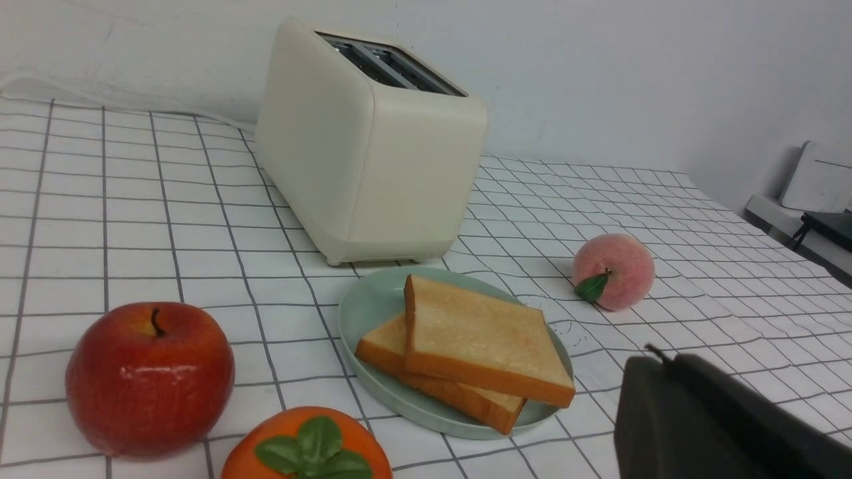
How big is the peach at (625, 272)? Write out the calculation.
True size ≈ 7.6 cm
Endpoints: (572, 272), (655, 272)
Size in the image = 655 − 572 = 83 px
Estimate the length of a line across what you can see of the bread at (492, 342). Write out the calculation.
True size ≈ 11.0 cm
Endpoints: (406, 323), (559, 357)
Size in the image = √((559 − 406)² + (357 − 323)²) = 157 px
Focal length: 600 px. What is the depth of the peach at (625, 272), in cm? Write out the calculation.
Depth = focal length × true size / size in the image = 600 × 7.6 / 83 = 54.9 cm
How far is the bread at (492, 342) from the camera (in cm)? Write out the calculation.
Depth = focal length × true size / size in the image = 600 × 11.0 / 157 = 42.0 cm
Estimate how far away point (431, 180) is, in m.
0.504
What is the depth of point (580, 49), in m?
0.857
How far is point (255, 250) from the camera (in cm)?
51.2
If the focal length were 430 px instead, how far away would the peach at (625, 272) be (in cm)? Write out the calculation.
Depth = focal length × true size / size in the image = 430 × 7.6 / 83 = 39.4 cm
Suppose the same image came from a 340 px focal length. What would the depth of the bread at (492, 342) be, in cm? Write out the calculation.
Depth = focal length × true size / size in the image = 340 × 11.0 / 157 = 23.8 cm
